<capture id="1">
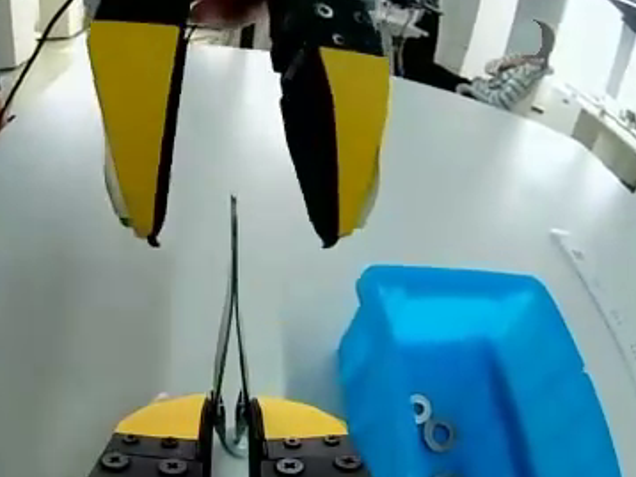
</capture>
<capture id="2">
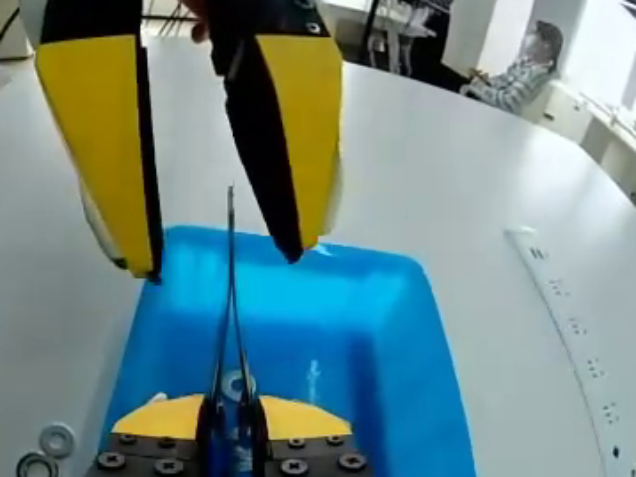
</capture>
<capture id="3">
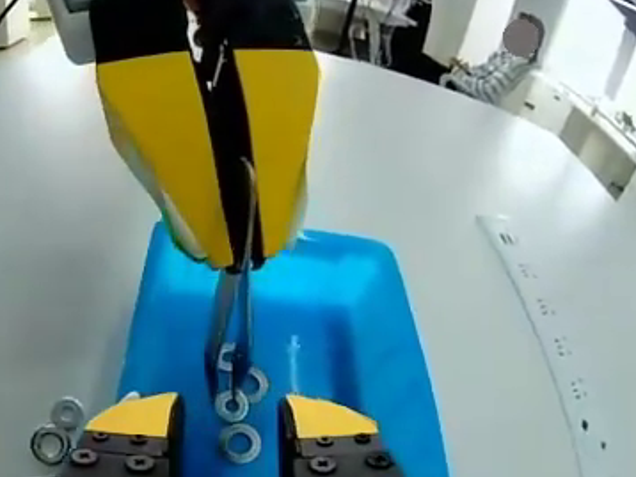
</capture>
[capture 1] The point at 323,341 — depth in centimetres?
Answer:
18.8 cm
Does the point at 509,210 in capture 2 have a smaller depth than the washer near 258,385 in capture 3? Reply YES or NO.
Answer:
NO
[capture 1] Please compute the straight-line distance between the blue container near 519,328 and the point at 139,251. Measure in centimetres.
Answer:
22.8 cm
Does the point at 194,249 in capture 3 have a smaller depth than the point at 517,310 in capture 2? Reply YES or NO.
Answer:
YES
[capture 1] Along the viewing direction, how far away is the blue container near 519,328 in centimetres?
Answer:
19.4 cm
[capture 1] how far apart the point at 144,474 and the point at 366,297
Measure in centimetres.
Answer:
10.8 cm
